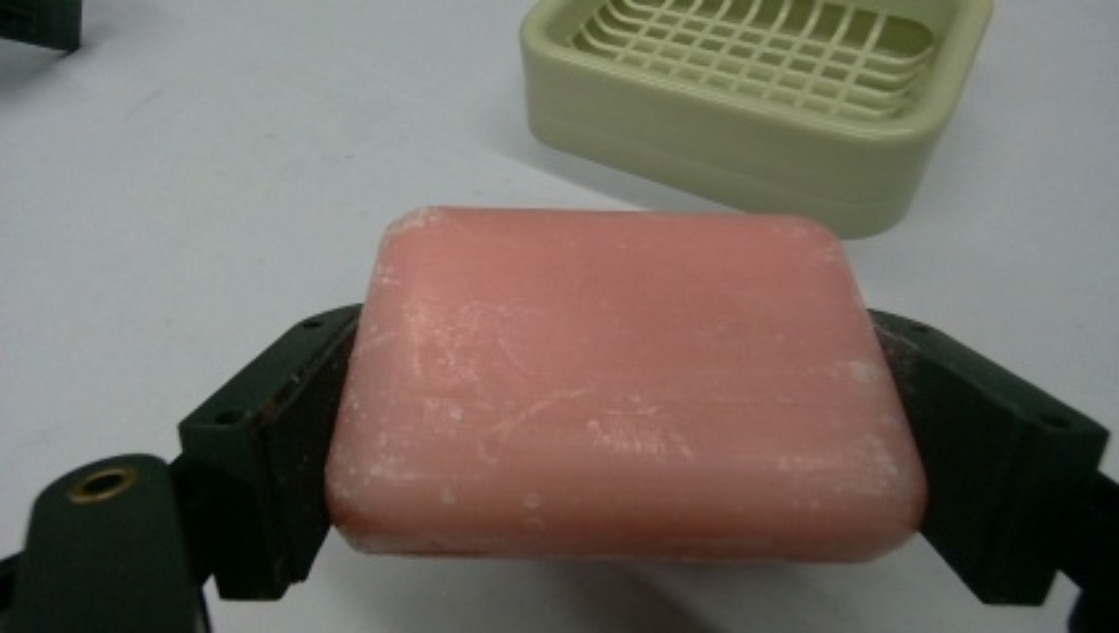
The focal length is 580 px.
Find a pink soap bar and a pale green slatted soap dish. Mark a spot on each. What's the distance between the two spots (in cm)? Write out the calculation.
Pink soap bar: pixel (618, 399), depth ≈ 7.1 cm
Pale green slatted soap dish: pixel (771, 104), depth ≈ 14.3 cm
Difference across the image ≈ 7.8 cm
Depth difference = 14.3 - 7.1 = 7.2 cm
Straight-line distance = sqrt(difference across the image^2 + depth difference^2) = sqrt(7.8^2 + 7.2^2) = 10.6 cm
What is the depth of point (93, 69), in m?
0.253
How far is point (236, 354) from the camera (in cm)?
16.0
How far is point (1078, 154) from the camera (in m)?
0.165
